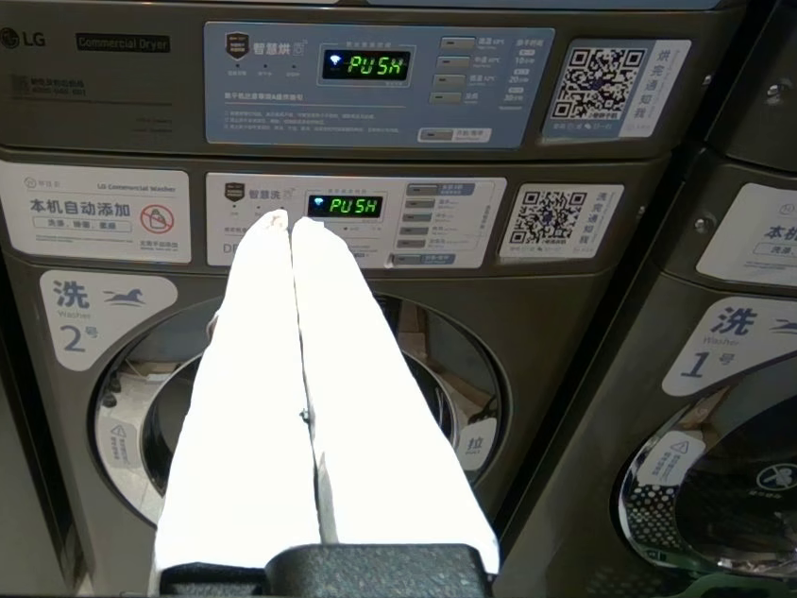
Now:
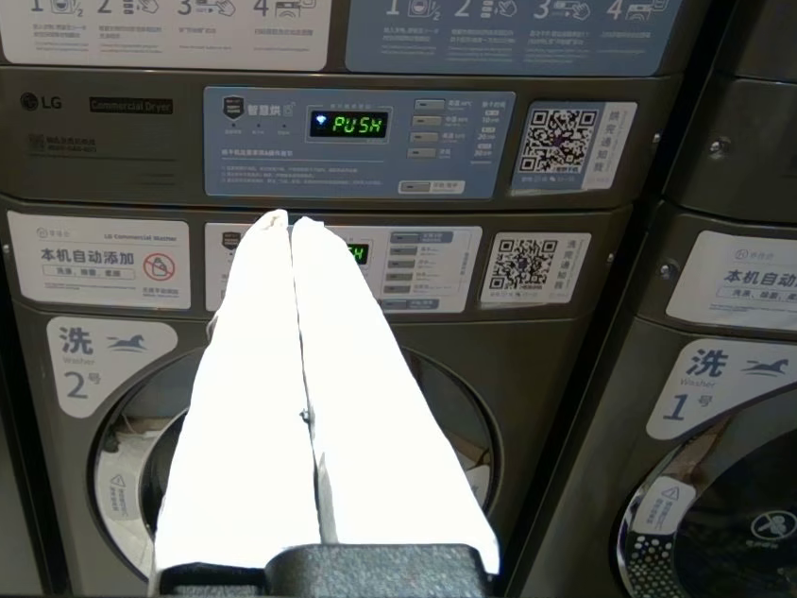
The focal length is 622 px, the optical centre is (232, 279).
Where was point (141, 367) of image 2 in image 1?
[140, 321]
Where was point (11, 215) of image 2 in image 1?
out of view
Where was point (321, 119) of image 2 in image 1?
[335, 59]
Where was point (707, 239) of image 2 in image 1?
[750, 192]
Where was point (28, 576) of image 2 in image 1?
[33, 515]
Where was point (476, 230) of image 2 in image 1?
[500, 182]
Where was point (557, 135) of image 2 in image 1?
[597, 77]
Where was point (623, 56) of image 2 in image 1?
out of view
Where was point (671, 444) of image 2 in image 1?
[687, 400]
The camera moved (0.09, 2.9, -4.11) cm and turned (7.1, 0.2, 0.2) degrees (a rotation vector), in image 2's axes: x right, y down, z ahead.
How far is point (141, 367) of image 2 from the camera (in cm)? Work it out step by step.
Same point in image 1: (140, 321)
Lens distortion: small
Corrected for the turn = (140, 321) rotated by (-7.1, -0.2, -0.2) degrees = (137, 400)
Shift in y = 400 - 367 = 33 px
Pixels from centre = 400 - 279 = 121 px
Depth = (focal length · move down - pixels from centre · move ahead) / shift = (622 · 2.9 - 121 · (-4.11)) / 33 = (1803.8 - (-497.31)) / 33 = 2301.11 / 33 = 69.7 cm
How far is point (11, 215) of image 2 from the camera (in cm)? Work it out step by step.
Same point in image 1: out of view, so can't triangulate
Estimated depth ≈ 62.9 cm
